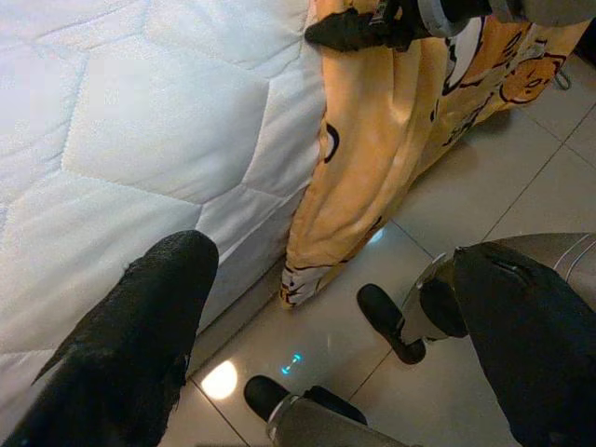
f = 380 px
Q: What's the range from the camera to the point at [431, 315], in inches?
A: 20
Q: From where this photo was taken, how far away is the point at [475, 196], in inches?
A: 36
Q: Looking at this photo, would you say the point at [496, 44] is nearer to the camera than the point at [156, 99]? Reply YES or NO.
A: NO
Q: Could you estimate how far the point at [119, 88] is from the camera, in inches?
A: 10
